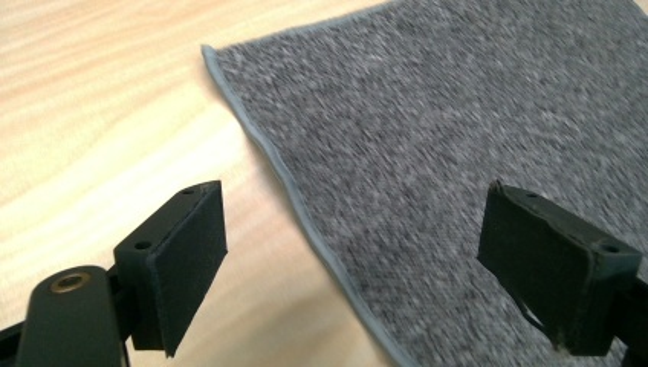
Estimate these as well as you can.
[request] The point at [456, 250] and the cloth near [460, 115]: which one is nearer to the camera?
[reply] The point at [456, 250], I think.
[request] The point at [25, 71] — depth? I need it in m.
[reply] Estimated at 0.152 m.
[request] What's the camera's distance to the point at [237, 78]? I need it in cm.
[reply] It's 16.6 cm away.
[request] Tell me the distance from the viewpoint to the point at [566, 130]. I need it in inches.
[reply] Maybe 7.2 in.
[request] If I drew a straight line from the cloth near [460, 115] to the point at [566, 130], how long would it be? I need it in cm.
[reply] 6.2 cm or so.
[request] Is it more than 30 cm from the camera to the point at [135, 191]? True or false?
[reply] false
